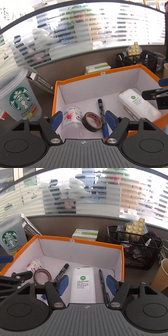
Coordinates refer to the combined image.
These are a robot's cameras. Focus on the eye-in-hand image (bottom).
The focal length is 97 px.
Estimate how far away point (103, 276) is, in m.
0.30
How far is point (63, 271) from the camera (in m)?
0.31
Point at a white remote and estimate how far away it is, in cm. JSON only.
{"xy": [83, 283], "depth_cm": 21.5}
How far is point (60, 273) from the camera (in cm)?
29.6
